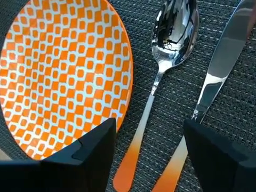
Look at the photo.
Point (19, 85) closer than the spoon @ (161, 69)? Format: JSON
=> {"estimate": false}
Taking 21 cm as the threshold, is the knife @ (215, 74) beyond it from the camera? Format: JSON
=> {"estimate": false}
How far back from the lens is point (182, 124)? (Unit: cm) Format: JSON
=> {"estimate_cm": 15.6}
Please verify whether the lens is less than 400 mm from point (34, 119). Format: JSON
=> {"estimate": true}
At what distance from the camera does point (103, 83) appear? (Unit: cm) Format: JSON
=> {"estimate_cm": 18.9}
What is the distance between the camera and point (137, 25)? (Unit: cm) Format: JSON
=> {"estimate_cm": 17.8}
